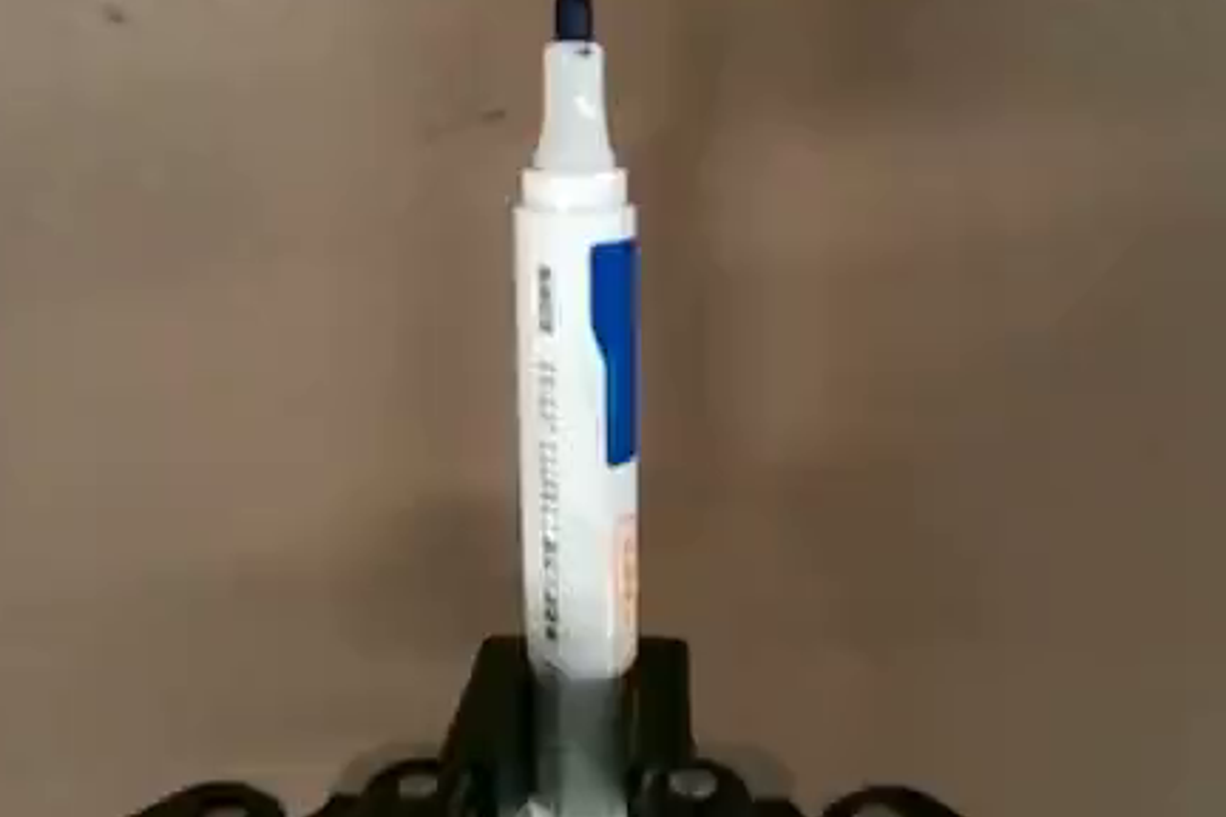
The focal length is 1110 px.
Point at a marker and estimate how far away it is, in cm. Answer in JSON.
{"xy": [574, 214], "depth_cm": 12.4}
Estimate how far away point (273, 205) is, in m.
0.163
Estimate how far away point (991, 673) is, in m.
0.187
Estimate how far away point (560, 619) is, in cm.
13.3
